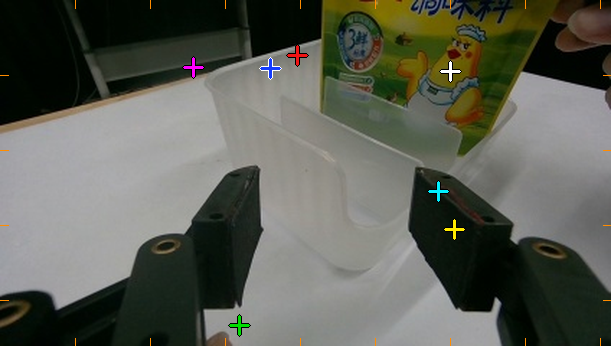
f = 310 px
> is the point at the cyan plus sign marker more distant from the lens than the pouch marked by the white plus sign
nope
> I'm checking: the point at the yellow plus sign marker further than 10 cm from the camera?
nope
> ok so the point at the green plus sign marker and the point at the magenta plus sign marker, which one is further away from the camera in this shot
the point at the magenta plus sign marker
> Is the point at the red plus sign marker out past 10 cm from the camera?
yep
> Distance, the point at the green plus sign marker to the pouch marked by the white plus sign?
around 21.5 cm
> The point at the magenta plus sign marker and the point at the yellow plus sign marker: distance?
around 186.2 cm
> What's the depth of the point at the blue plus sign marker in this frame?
around 24.5 cm
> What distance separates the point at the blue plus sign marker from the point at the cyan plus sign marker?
around 19.3 cm
